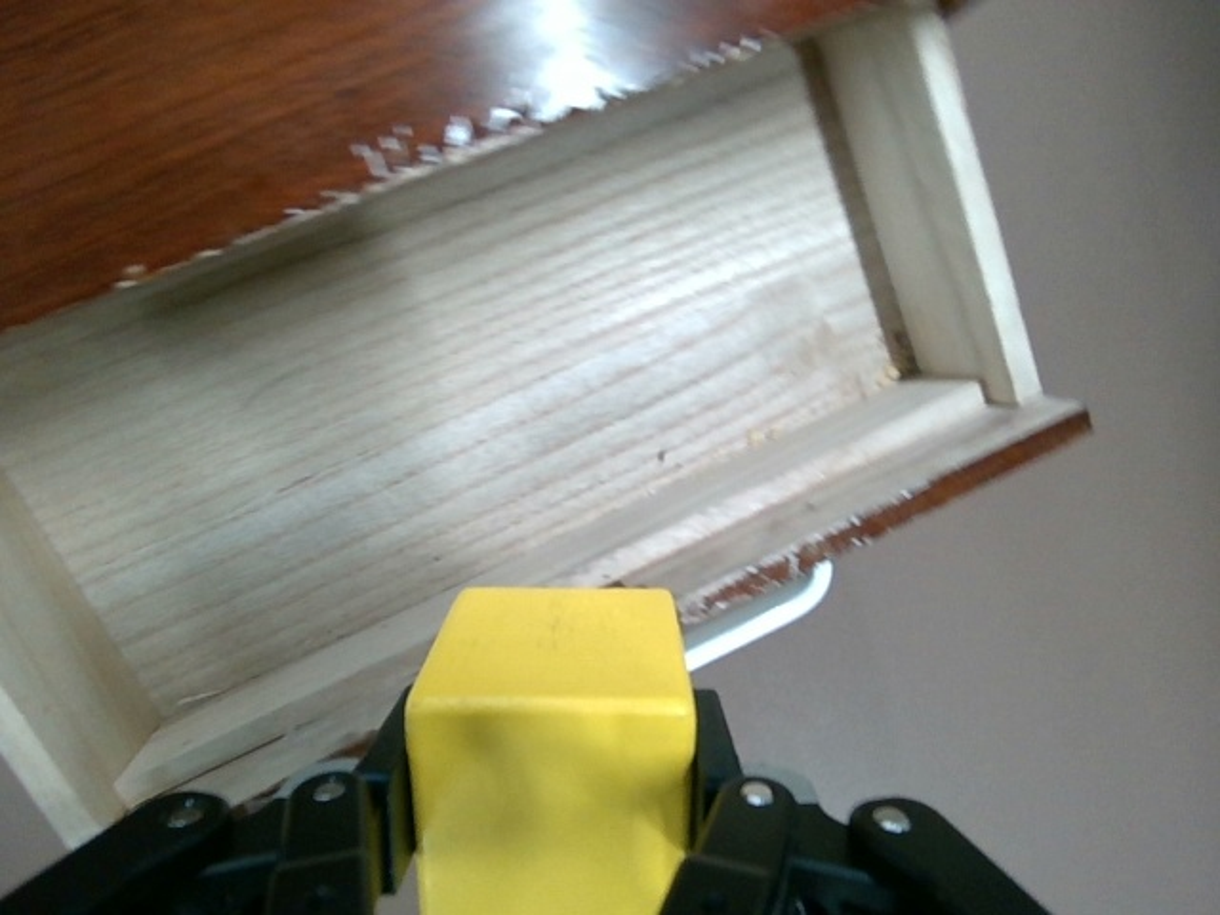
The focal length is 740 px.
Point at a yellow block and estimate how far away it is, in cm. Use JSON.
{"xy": [553, 704], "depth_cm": 12.5}
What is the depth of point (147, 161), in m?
0.150
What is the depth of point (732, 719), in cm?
41.3
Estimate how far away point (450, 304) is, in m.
0.248
